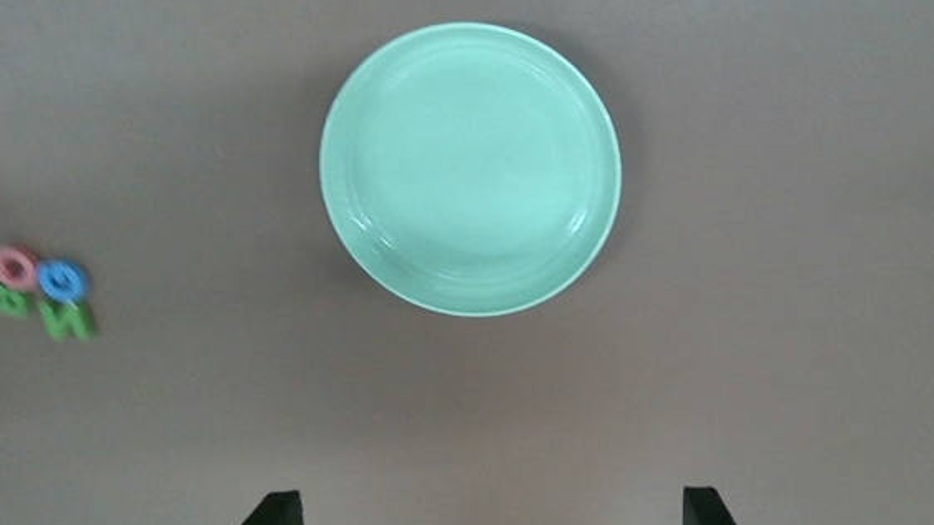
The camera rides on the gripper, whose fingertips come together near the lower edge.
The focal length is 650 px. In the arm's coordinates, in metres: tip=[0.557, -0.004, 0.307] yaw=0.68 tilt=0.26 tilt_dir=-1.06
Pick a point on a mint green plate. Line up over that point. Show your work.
Mint green plate: at (471, 157)
Where the gripper would land: (534, 192)
Offset right in the picture ≈ -0.044 m
Offset up in the picture ≈ 0.025 m
Picture right, in the arm's axes = (cos(yaw), sin(yaw)) = (cos(0.68), sin(0.68)) = (0.778, 0.629)
Picture up, in the arm's axes = (-sin(yaw), cos(yaw)) = (-0.629, 0.778)
Move = offset right * picture right + offset up * picture up = -0.044 * (0.778, 0.629) + 0.025 * (-0.629, 0.778) = (-0.050, -0.008) m
Target = tip + move = (0.557, -0.004) + (-0.050, -0.008) = (0.507, -0.012) m
Length of the move = sqrt((-0.050)^2 + (-0.008)^2) = 0.051 m
Already lined up (within 0.02 m)? 0.051 >= 0.02, so no
